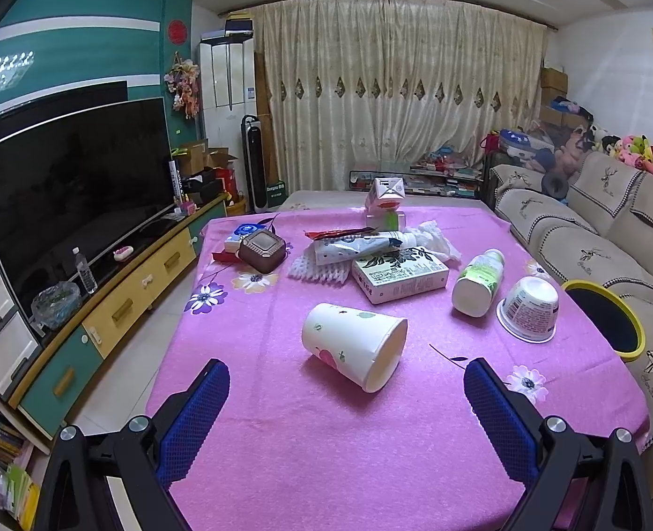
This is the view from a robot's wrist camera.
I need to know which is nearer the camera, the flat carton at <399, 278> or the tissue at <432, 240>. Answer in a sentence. Of the tissue at <432, 240> and the flat carton at <399, 278>, the one nearer the lens is the flat carton.
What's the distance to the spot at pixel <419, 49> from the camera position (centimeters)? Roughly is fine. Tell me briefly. The spot at pixel <419, 49> sits 215 centimeters from the camera.
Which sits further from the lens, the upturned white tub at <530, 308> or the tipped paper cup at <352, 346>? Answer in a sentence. Between the tipped paper cup at <352, 346> and the upturned white tub at <530, 308>, the more distant from the lens is the upturned white tub.
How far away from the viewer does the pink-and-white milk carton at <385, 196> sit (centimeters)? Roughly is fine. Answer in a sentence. The depth of the pink-and-white milk carton at <385, 196> is 50 centimeters.
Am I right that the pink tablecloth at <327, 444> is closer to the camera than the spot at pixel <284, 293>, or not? yes
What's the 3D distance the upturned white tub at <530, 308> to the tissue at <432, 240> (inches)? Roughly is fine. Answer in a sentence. The tissue at <432, 240> lies at a distance from the upturned white tub at <530, 308> of about 8 inches.
